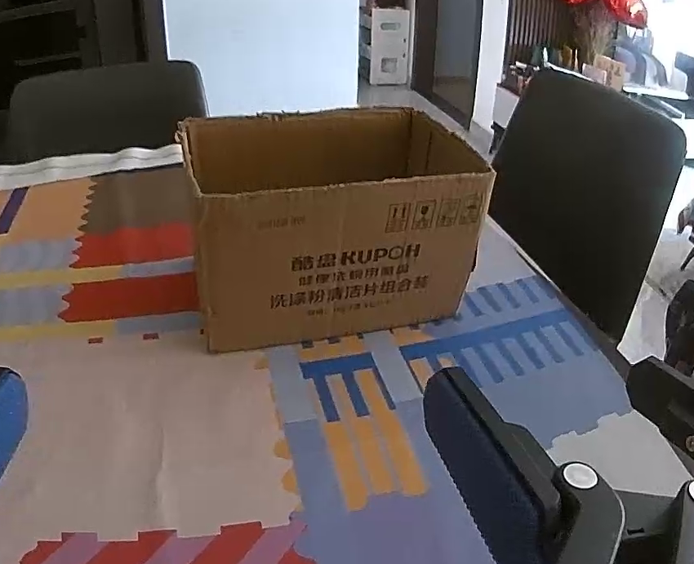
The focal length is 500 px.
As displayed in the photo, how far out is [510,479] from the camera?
0.262ft

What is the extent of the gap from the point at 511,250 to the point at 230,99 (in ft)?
3.837

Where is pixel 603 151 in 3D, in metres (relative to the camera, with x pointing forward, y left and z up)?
(0.776, -0.461, 0.207)

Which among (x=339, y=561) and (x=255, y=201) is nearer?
(x=339, y=561)

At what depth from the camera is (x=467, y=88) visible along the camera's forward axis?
3.420 meters

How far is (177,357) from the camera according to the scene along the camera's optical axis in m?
0.396

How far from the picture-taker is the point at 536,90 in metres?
0.882

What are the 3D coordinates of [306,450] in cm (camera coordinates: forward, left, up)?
(34.1, 2.4, -11.9)

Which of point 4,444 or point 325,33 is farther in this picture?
point 325,33

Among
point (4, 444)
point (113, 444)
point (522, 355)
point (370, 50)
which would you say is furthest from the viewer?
point (370, 50)

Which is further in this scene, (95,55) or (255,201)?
(95,55)

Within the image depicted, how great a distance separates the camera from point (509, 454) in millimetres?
84

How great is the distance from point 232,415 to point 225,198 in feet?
0.527

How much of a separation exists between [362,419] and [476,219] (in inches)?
6.98

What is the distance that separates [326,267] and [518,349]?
200 mm

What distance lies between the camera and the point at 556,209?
2.849ft

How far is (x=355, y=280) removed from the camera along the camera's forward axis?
394 mm

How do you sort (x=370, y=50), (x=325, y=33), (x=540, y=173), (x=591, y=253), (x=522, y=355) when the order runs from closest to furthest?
(x=522, y=355)
(x=591, y=253)
(x=540, y=173)
(x=325, y=33)
(x=370, y=50)

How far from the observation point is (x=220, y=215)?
321 mm

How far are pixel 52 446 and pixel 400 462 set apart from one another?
251 millimetres

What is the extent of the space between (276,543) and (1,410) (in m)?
0.241

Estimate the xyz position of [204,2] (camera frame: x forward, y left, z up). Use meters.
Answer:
(1.244, 0.380, 0.806)

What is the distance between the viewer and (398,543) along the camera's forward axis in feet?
0.955
